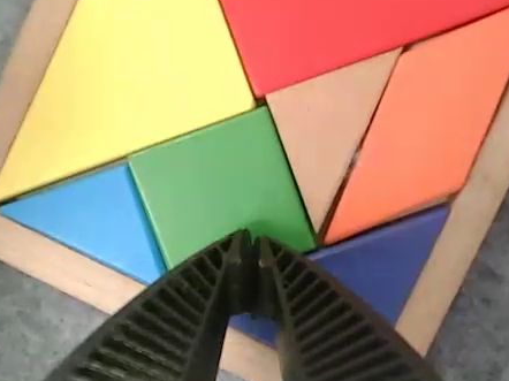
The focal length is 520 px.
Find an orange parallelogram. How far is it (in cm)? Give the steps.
Location: (430, 121)
Endpoints: (380, 101), (480, 145)
Apparent span = sqrt((480 - 380)**2 + (145 - 101)**2) = 109 px
Physical span ~ 2.5 cm
Distance from the camera = focal length * physical span / apparent span = 520 * 2.5 / 109 = 11.9 cm
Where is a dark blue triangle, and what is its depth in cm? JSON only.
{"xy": [385, 260], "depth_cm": 12.6}
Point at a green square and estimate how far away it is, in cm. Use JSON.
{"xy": [223, 180], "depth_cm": 12.7}
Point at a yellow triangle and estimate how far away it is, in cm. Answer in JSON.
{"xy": [143, 63], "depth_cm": 12.8}
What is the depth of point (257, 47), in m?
0.12
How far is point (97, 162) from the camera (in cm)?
12.9
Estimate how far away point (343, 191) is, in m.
0.12
